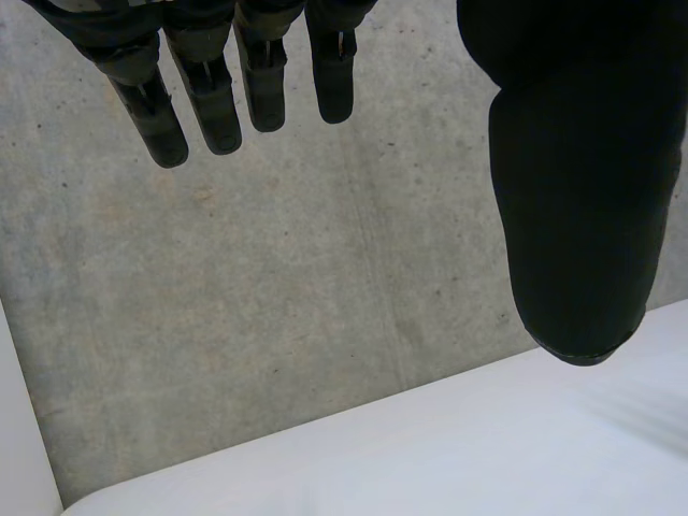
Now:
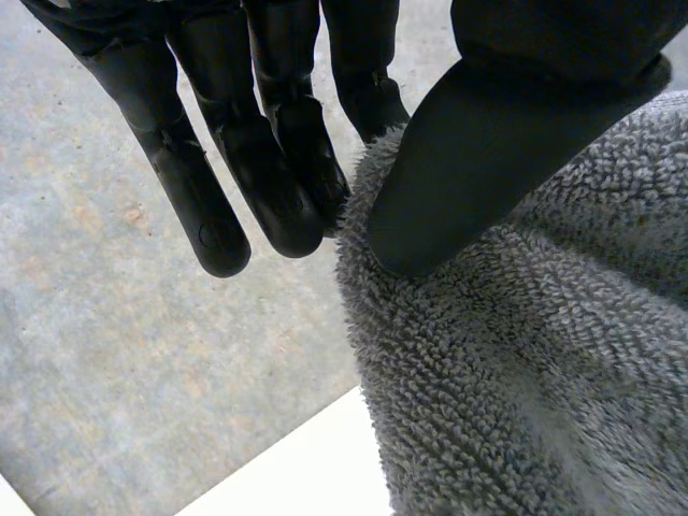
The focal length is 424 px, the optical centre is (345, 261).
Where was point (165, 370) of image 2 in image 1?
[185, 337]
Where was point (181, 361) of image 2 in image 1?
[201, 334]
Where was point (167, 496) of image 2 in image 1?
[150, 452]
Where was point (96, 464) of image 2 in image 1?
[101, 401]
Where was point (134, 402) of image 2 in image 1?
[151, 357]
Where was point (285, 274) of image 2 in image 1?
[315, 285]
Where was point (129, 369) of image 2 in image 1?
[156, 326]
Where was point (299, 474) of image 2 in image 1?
[273, 469]
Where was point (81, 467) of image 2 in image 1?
[88, 399]
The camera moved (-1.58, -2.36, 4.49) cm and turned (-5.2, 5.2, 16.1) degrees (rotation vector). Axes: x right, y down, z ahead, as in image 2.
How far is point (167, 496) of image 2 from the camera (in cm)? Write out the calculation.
Match in image 1: (150, 452)
Lens distortion: small
With the camera's turn undone = (150, 452) rotated by (5.2, -5.2, -16.1) degrees = (168, 465)
Shift in y = 465 - 496 = -31 px
Pixels from centre = 465 - 261 = 204 px
Depth = (focal length * move down - pixels from centre * move ahead) / shift = (424 * (-2.36) - 204 * 4.49) / (-31) = (-1000.64 - 915.96) / (-31) = -1916.6 / (-31) = 61.8 cm
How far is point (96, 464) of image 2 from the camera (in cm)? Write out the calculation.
Match in image 1: (101, 401)
Lens distortion: small
With the camera's turn undone = (101, 401) rotated by (5.2, -5.2, -16.1) degrees = (102, 434)
Shift in y = 434 - 464 = -30 px
Pixels from centre = 434 - 261 = 173 px
Depth = (focal length * move down - pixels from centre * move ahead) / shift = (424 * (-2.36) - 173 * 4.49) / (-30) = (-1000.64 - 776.77) / (-30) = -1777.41 / (-30) = 59.2 cm
